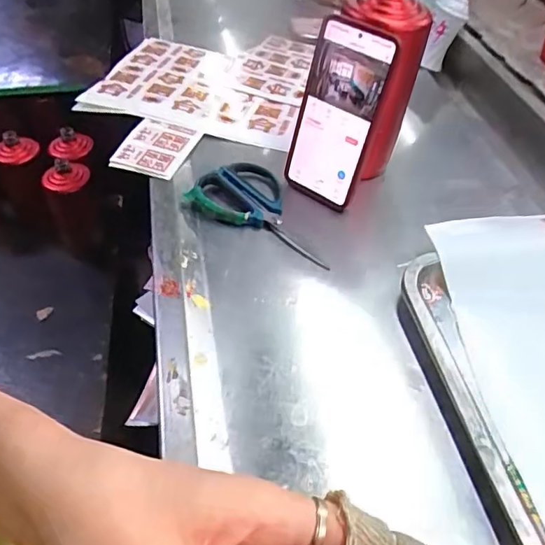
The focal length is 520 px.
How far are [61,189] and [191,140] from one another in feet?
1.339

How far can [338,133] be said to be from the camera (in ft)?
1.644

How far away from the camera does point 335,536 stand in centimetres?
20.8

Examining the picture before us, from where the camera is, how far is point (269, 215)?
0.508 m

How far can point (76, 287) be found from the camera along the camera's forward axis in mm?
954

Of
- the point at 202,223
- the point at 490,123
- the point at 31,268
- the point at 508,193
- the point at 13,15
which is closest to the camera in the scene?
the point at 202,223

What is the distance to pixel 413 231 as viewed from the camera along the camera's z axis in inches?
20.98

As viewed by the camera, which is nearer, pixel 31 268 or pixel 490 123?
pixel 490 123

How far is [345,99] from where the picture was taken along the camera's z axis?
0.488 metres

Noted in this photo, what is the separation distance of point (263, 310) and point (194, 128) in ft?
0.940

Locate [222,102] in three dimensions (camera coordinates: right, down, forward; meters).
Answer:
(-0.065, -0.221, 0.672)

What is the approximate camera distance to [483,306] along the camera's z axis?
45.8 cm

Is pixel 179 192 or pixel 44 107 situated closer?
pixel 179 192

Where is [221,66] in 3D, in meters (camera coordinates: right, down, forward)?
(-0.075, -0.303, 0.761)

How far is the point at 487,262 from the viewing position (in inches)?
18.45

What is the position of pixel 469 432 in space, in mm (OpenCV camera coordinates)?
(136, 110, 354)

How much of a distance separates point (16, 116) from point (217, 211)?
30.46 inches

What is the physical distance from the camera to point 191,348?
399 mm

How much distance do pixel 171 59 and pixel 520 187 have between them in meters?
0.503

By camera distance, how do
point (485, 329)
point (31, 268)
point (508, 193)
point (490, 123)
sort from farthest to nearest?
point (31, 268) → point (490, 123) → point (508, 193) → point (485, 329)

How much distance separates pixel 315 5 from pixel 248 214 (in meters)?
0.797

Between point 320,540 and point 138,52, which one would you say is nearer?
point 320,540

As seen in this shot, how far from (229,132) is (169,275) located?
24.9 cm
